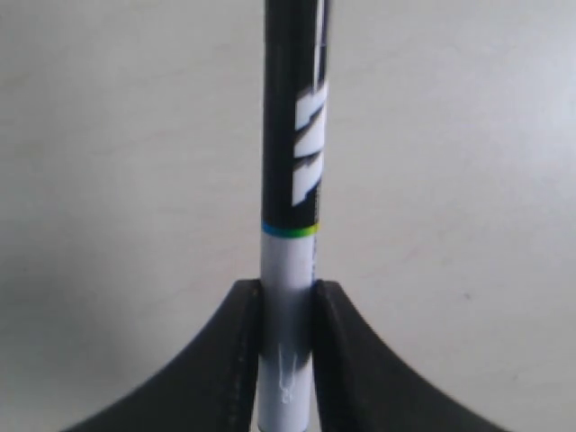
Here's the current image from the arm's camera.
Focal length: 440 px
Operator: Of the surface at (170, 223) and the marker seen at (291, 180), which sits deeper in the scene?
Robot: Of the two, the surface at (170, 223) and the marker seen at (291, 180), the farther is the surface at (170, 223).
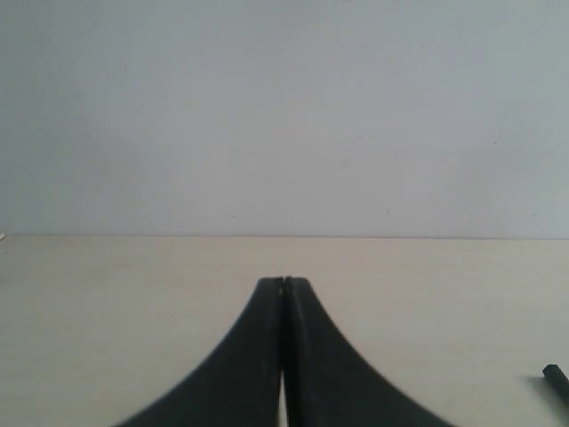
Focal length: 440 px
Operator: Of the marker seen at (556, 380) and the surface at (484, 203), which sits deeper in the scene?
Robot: Of the two, the marker seen at (556, 380) and the surface at (484, 203), the farther is the surface at (484, 203).
